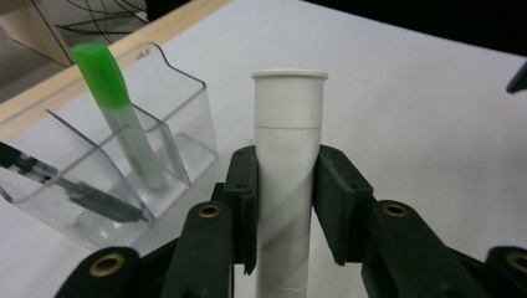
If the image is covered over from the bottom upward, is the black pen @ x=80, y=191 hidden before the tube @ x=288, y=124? Yes
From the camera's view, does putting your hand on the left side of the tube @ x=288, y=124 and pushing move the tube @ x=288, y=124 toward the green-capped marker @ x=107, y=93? No
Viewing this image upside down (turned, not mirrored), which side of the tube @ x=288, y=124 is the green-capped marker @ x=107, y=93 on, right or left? Right
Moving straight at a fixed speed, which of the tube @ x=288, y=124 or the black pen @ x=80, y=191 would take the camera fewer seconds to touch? The tube
